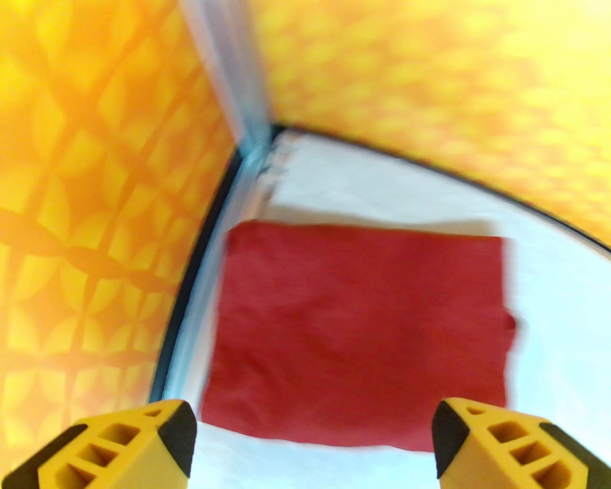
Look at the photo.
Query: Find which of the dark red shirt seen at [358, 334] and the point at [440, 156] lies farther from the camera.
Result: The point at [440, 156] is deeper.
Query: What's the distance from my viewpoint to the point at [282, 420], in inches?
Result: About 9.6 inches from the camera.
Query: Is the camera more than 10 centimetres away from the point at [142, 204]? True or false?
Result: true
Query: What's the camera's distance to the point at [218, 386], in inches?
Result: Close to 10.4 inches.
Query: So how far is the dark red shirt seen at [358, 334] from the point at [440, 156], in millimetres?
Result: 213 millimetres
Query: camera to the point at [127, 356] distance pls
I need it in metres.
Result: Approximately 0.248 metres.
